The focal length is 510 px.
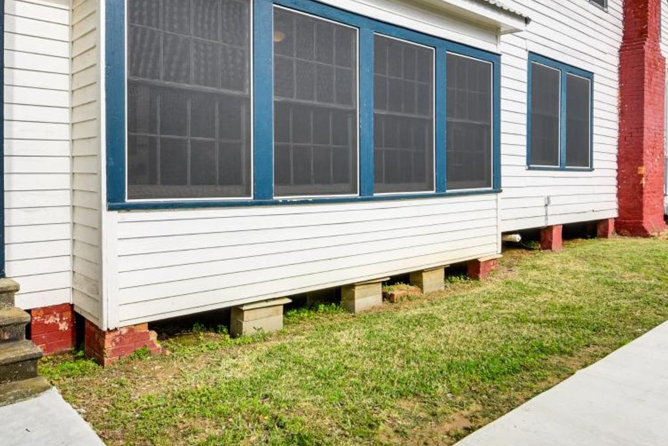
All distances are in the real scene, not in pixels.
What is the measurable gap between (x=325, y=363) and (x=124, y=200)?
1.79m

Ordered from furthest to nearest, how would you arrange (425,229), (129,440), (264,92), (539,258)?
1. (539,258)
2. (425,229)
3. (264,92)
4. (129,440)

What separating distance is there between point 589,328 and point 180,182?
3.66m

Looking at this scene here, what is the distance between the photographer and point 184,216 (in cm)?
387

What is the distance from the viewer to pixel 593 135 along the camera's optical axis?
30.7ft

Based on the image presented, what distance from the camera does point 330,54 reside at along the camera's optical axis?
4.72 metres

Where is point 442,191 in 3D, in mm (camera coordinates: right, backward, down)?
(1280, -5907, -385)

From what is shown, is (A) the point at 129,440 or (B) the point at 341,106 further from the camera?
(B) the point at 341,106

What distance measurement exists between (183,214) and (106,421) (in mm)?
1467

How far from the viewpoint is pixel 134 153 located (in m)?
3.63

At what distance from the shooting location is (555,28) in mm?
8332

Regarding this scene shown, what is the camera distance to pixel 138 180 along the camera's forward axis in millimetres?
3654

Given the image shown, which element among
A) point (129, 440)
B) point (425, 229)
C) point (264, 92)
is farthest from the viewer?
point (425, 229)

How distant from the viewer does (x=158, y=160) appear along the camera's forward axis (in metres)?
3.75

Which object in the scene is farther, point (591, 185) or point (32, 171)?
point (591, 185)

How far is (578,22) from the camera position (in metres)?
8.83

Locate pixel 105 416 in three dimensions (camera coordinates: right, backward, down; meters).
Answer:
(-1.24, -2.99, 1.05)

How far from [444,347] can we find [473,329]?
57 centimetres

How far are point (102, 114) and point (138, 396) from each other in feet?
5.89

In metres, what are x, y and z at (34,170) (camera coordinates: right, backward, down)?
(-2.10, -3.73, -0.39)

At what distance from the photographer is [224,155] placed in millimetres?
4085

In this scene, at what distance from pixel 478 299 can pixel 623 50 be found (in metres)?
7.57

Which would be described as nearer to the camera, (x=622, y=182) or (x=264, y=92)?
(x=264, y=92)
